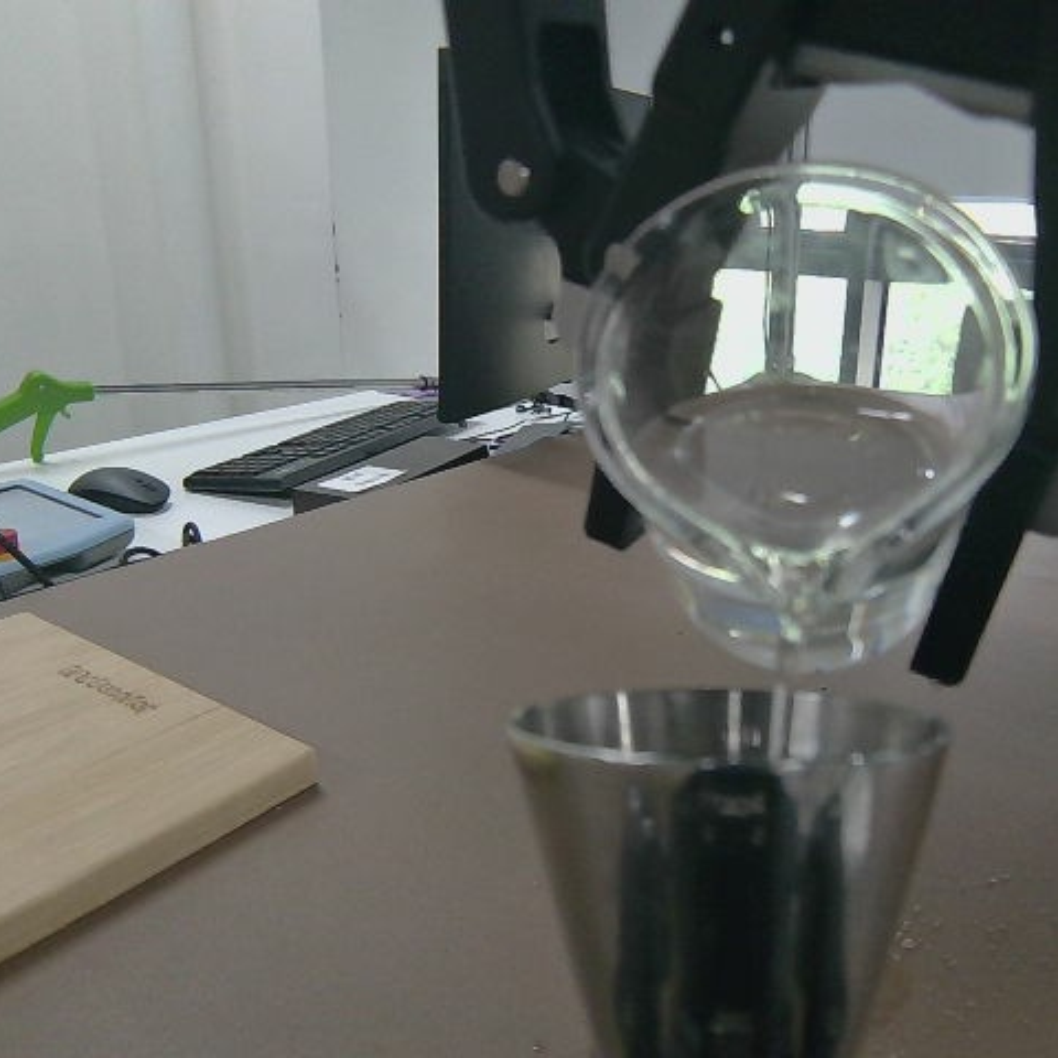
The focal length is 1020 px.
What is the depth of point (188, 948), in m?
0.345
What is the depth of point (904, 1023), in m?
0.322
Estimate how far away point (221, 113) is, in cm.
234.4
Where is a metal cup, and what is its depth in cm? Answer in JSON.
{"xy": [732, 832], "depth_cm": 11.0}
